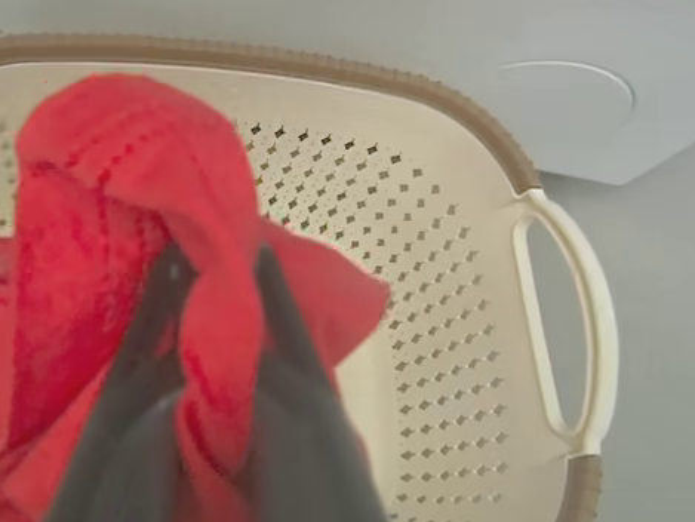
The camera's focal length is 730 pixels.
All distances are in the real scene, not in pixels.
The straight-line distance between pixel [507, 80] and pixel [455, 238] is 4.0 inches.
From pixel [586, 233] to pixel [424, 205] it is 7.9 inches.
The depth of pixel [507, 80] is 17.2 inches.
The distance from the camera to pixel [196, 21] is 15.2 inches.
Along the camera's viewing axis, pixel [477, 313] is 15.5 inches out.
Along the camera's viewing axis, pixel [45, 48] is 12.4 inches out.
The estimated depth of pixel [455, 238] from the camera is 16.0 inches.
